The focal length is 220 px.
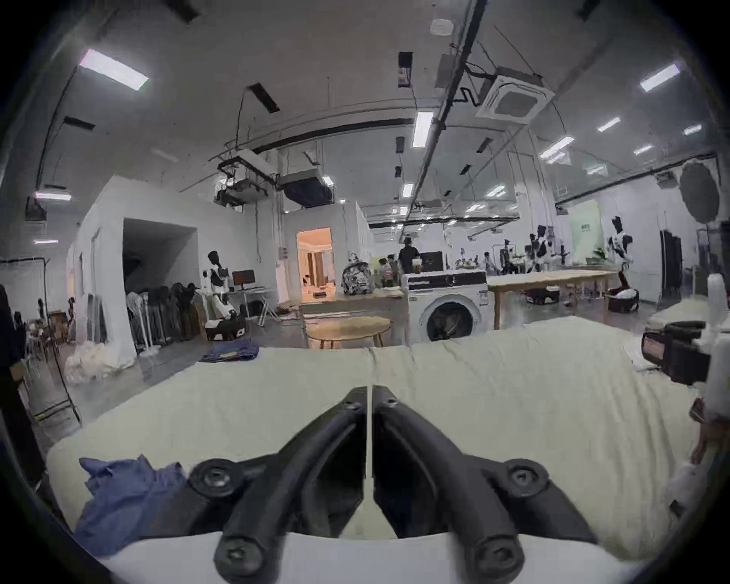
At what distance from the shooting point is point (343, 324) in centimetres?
198.6

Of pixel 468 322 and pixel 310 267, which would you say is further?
pixel 310 267

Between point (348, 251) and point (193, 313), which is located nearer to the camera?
point (193, 313)

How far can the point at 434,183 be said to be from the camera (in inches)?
297.51

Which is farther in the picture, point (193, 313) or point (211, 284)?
point (193, 313)

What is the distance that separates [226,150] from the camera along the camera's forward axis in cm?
364.8

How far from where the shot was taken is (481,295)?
1388 millimetres

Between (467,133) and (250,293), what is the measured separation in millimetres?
8123

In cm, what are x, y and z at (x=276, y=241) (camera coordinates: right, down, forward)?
(-261.8, -151.0, 592.2)

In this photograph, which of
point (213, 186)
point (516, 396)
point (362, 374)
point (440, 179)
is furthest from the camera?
point (440, 179)

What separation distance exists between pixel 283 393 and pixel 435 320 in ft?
3.85

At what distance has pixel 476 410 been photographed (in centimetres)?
41.7

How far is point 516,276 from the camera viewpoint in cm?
177.9

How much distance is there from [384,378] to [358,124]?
436.9cm

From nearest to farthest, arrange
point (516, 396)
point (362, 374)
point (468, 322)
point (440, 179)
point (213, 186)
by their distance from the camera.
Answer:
point (516, 396), point (362, 374), point (468, 322), point (213, 186), point (440, 179)

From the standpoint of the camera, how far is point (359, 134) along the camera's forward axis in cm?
535.1

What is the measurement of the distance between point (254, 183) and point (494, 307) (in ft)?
19.34

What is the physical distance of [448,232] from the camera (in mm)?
7275

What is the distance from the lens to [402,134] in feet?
18.01

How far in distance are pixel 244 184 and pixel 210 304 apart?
3069 mm

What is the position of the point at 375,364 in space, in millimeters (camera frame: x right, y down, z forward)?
(37, 264, 763)

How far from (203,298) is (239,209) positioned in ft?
10.28

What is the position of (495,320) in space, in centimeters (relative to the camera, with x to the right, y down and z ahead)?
(100.1, 21.4, 146.7)
